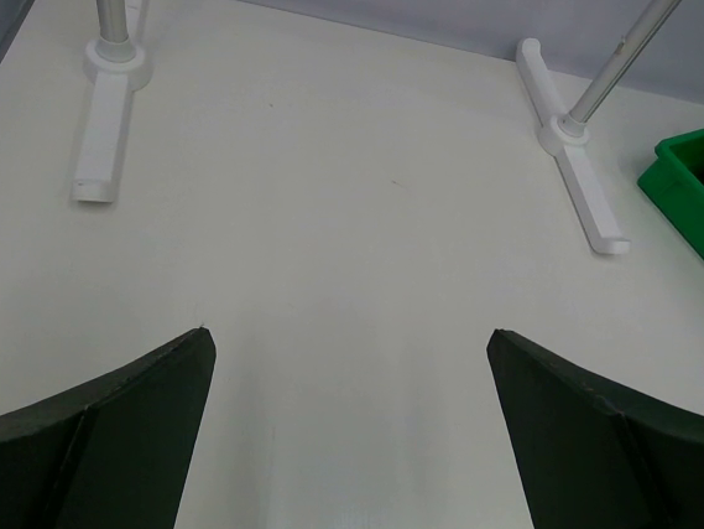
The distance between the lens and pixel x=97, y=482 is 3.3 inches.
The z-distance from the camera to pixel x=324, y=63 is 23.8 inches.
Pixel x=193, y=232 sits 16.9 inches from the camera.
